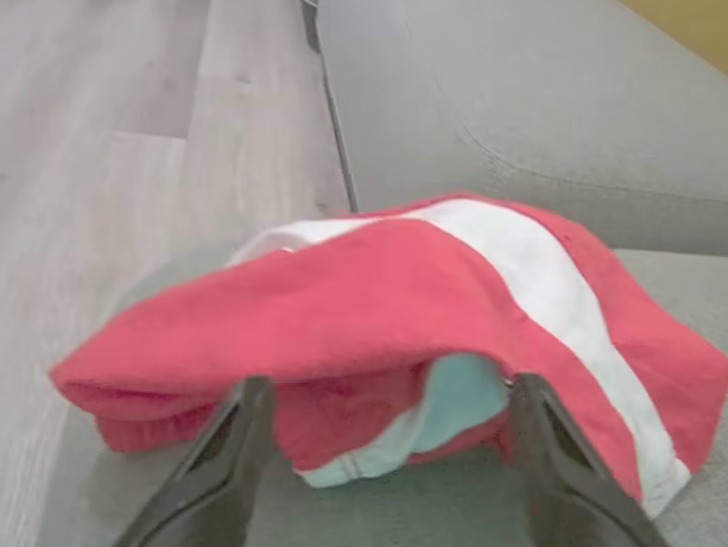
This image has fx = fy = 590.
The separate red garment located at (410, 321) appears at a camera distance of 16.7 centimetres.
The camera is separated from the point at (124, 24) by 154.5 centimetres.
The point at (316, 168) and the point at (327, 523) are 99.5 centimetres apart.
The distance between the lens and the point at (621, 419) is 17.6 centimetres.
Straight-line distance, the point at (124, 24) to the separate red garment located at (410, 321): 164.2 centimetres.
The point at (316, 168) appears at a camera distance of 116.8 centimetres.
The point at (487, 175) lies at roughly 54.4 centimetres from the camera.
